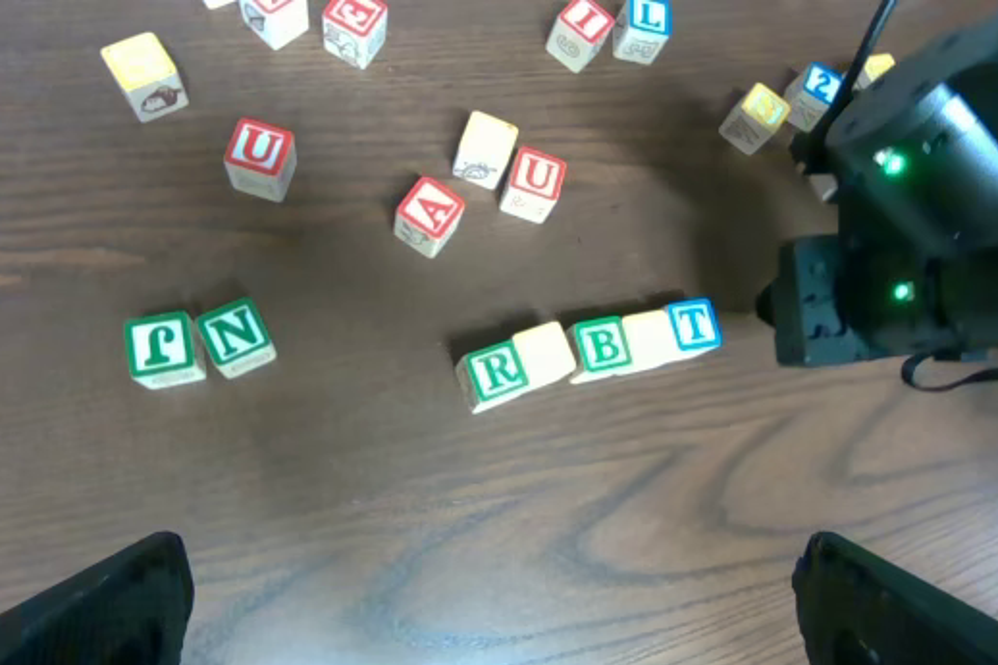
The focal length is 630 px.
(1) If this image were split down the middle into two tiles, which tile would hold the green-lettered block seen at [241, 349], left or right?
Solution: Left.
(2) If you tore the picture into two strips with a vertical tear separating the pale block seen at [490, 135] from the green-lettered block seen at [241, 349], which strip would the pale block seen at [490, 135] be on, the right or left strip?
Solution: Right.
